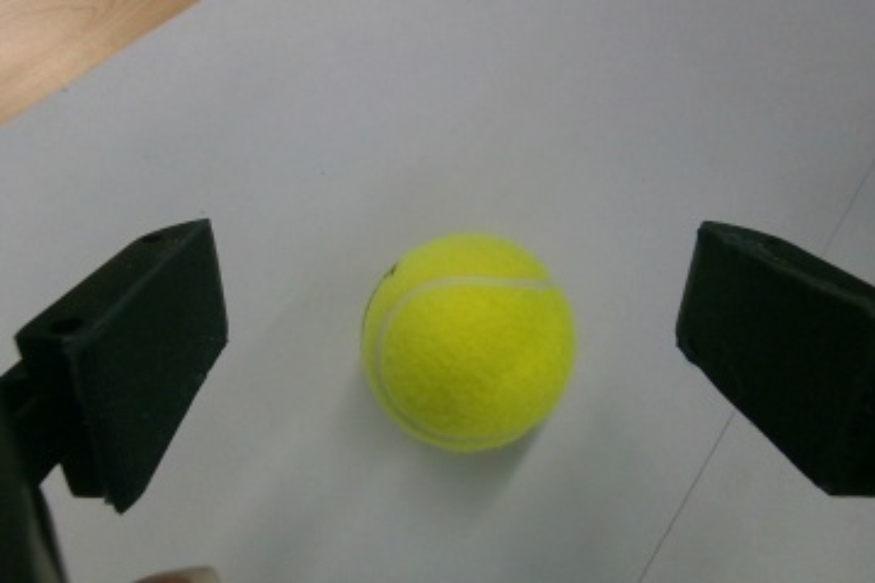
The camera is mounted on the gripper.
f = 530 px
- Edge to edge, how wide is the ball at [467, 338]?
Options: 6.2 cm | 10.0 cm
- 6.2 cm
